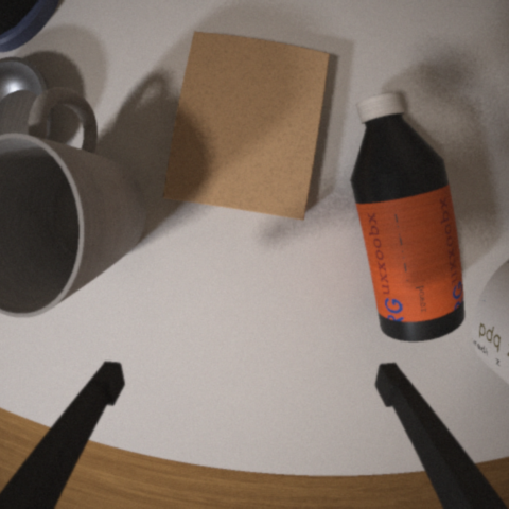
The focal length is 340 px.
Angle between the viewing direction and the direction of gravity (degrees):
11
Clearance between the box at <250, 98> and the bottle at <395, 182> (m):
0.021
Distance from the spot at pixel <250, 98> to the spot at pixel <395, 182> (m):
0.103
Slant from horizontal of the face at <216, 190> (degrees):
0
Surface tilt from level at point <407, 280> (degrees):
38
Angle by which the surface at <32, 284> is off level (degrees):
89
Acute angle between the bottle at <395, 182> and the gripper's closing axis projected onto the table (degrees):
74
